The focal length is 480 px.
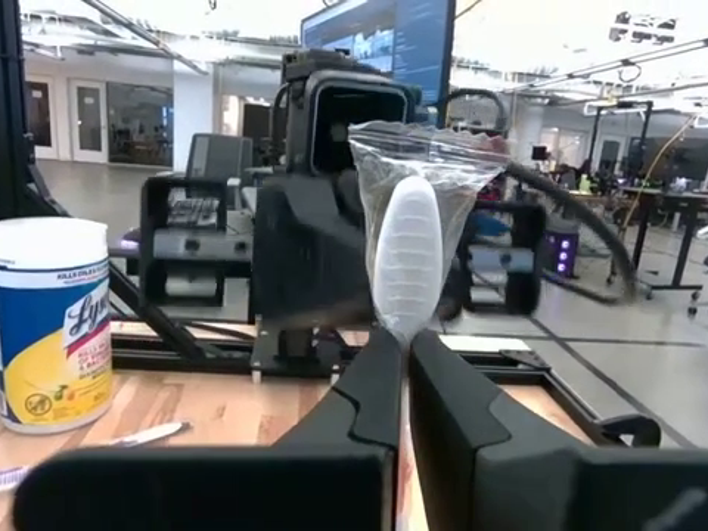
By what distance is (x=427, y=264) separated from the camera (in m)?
0.10

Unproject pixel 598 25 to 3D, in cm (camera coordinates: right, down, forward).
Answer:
(273.2, -268.0, 529.6)

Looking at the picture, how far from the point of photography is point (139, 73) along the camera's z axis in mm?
5173

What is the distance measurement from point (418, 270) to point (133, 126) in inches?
233.18

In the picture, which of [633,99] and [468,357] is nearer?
[468,357]

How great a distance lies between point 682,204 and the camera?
448.8 centimetres

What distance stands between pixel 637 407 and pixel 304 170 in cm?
279.1

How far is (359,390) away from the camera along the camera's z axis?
7.5 cm

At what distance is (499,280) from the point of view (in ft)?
0.76

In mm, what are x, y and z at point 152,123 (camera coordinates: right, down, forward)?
(-2223, -1572, 5283)

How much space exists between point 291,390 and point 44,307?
0.30 m

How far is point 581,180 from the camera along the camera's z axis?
539.2 centimetres

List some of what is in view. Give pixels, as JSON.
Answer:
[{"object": "clear plastic wrapper", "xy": [404, 251]}]

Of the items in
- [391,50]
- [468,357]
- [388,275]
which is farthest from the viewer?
[391,50]

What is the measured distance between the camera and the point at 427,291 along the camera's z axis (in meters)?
0.10

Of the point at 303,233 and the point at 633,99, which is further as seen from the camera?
the point at 633,99

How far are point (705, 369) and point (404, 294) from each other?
368.5 cm

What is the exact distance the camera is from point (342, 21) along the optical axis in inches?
47.24
